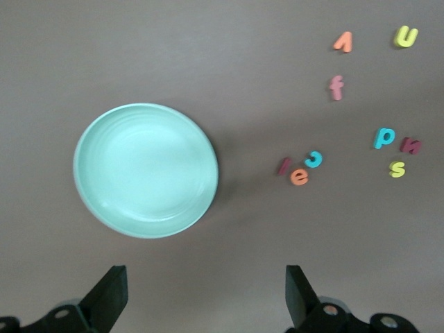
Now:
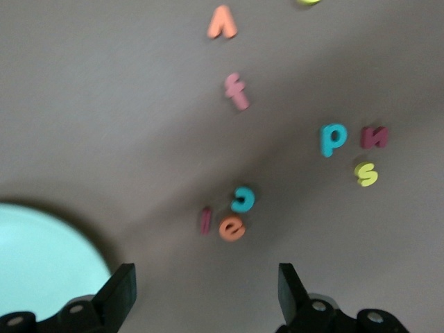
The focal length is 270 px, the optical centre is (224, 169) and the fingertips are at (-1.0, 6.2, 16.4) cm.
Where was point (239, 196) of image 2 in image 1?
[313, 156]
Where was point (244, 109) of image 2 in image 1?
[337, 100]
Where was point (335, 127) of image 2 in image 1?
[388, 131]
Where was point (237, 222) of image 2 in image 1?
[304, 173]
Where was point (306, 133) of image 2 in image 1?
[369, 128]
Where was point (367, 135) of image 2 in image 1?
[406, 143]
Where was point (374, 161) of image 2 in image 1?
[405, 162]
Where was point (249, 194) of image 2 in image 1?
[319, 157]
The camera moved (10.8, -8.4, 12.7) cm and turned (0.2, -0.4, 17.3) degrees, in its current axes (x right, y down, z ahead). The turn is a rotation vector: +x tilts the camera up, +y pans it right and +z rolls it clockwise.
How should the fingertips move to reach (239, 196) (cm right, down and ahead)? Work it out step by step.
Same point in image 1: (313, 156)
Lens distortion: small
With the camera's turn undone = (313, 156) rotated by (-0.2, 0.4, -17.3) degrees = (307, 131)
Disparity in x = 307 - 239 = 68 px
Pixels from centre = 307 - 224 = 83 px
Depth = (focal length * move right - pixels from centre * move ahead) / disparity = (270 * 10.8 - 83 * 12.7) / 68 = (2916 - 1054.1) / 68 = 1861.9 / 68 = 27.4 cm
Right of the camera = (x - centre x) * depth / focal length = (239 - 224) * 27.4 / 270 = 1.5 cm
Down from the camera = (y - centre y) * depth / focal length = (196 - 169) * 27.4 / 270 = 2.7 cm
From the fingertips = (right, down, depth) - fingertips = (1.5, 2.7, 27.4) - (-1.0, 6.2, 16.4) = (2.5, -3.5, 11.0) cm
Between the fingers? no
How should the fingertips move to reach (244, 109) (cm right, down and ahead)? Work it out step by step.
Same point in image 1: (337, 100)
Lens distortion: small
With the camera's turn undone = (337, 100) rotated by (-0.2, 0.4, -17.3) degrees = (314, 70)
Disparity in x = 314 - 244 = 70 px
Pixels from centre = 314 - 224 = 90 px
Depth = (focal length * move right - pixels from centre * move ahead) / disparity = (270 * 10.8 - 90 * 12.7) / 70 = (2916 - 1143) / 70 = 1773 / 70 = 25.3 cm
Right of the camera = (x - centre x) * depth / focal length = (244 - 224) * 25.3 / 270 = 1.9 cm
Down from the camera = (y - centre y) * depth / focal length = (109 - 169) * 25.3 / 270 = -5.6 cm
From the fingertips = (right, down, depth) - fingertips = (1.9, -5.6, 25.3) - (-1.0, 6.2, 16.4) = (2.9, -11.8, 8.9) cm
Between the fingers? no
